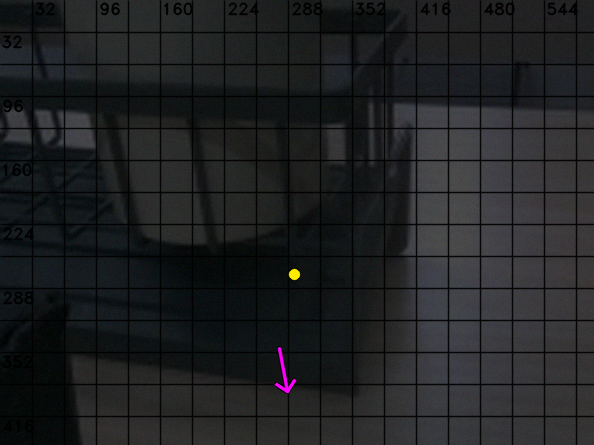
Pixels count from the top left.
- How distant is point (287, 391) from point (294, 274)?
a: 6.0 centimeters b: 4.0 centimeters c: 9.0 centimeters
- b: 4.0 centimeters
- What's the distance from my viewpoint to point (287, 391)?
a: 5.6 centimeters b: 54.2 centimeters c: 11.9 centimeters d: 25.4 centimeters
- d: 25.4 centimeters
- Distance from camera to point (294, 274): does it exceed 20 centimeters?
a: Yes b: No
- a: Yes
